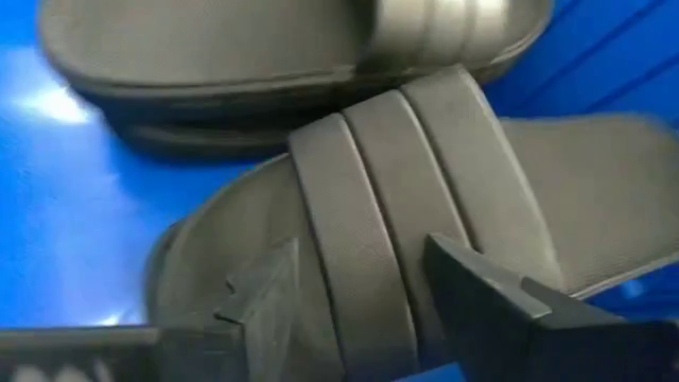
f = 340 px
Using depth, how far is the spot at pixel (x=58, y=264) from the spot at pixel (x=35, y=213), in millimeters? 29 mm
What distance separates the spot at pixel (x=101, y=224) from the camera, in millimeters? 184 mm
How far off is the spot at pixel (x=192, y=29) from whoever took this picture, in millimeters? 161 mm
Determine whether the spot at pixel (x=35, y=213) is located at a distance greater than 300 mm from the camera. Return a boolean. false
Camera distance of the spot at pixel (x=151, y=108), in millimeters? 154 mm
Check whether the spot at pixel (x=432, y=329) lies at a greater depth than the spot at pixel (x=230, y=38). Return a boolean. false
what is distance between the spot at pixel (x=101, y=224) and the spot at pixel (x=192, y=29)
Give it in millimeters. 113 mm
